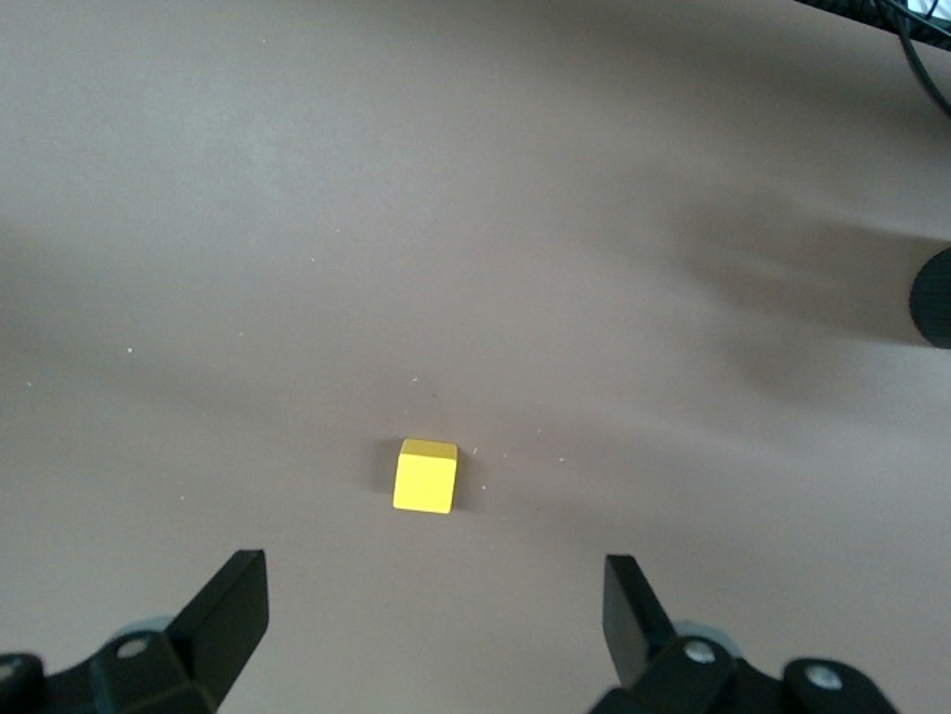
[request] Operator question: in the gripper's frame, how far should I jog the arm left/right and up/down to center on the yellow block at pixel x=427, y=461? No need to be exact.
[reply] Left by 3cm, then down by 7cm.
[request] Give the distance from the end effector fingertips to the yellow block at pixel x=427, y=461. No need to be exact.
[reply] Approximately 33cm.
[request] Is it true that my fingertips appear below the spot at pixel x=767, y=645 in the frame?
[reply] No.
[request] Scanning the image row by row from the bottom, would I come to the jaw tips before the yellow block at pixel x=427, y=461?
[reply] Yes.
